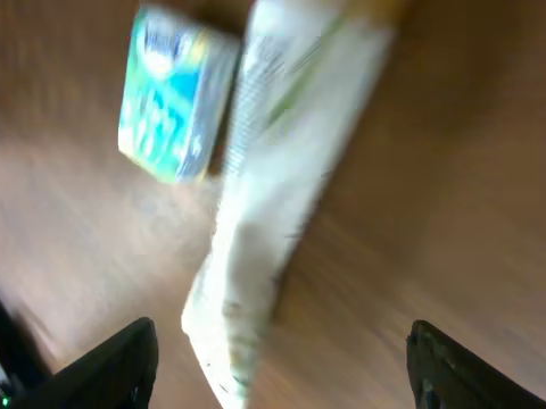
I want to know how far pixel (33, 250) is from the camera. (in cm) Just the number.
35.8
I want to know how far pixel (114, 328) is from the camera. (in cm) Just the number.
29.7
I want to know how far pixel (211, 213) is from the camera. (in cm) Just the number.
21.6
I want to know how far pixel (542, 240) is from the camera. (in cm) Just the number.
12.8
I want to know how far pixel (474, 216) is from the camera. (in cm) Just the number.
13.9
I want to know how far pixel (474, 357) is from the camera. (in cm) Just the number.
7.1
